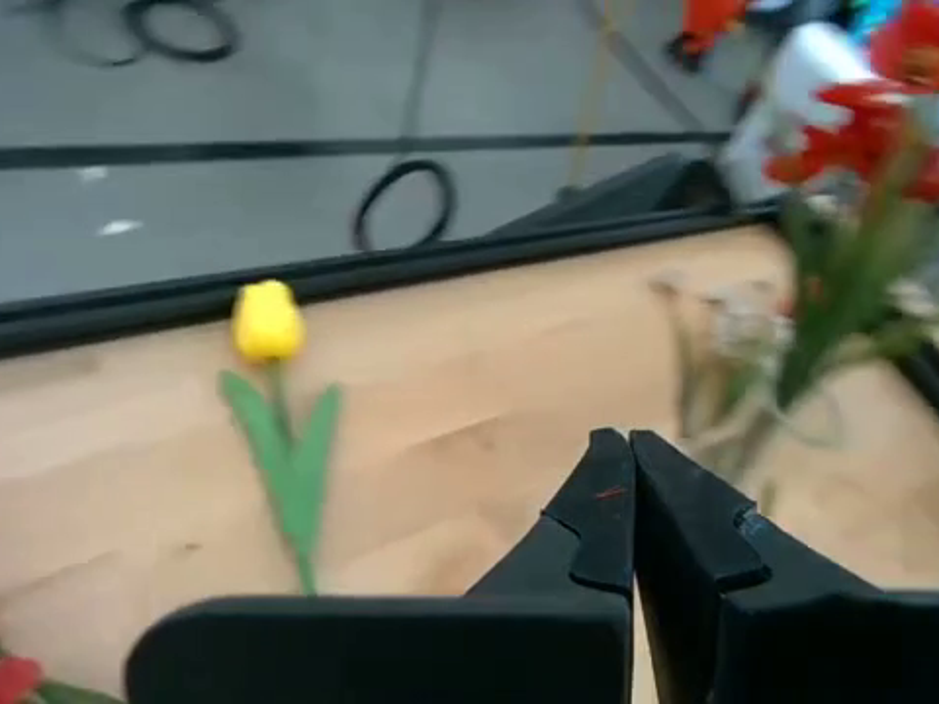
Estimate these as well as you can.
For alignment with the red clustered spray near 920,88, how should the TCP move sideways and vertically in the tool frame? Answer in a sentence. Answer: Lining up the fingers on the red clustered spray near 920,88 means moving them 11.5 cm to the right and 6.9 cm up.
How far away is the yellow tulip near 268,321 from the hand's fingertips? Answer in a sentence. Answer: Measured at the fingertips, my distance to the yellow tulip near 268,321 is 29.6 cm.
How far must the jaws travel forward to reach the level of the red clustered spray near 920,88? Answer in a sentence. Answer: The forward offset of the red clustered spray near 920,88 from the gripper's fingertips along the tool axis is 14.3 cm.
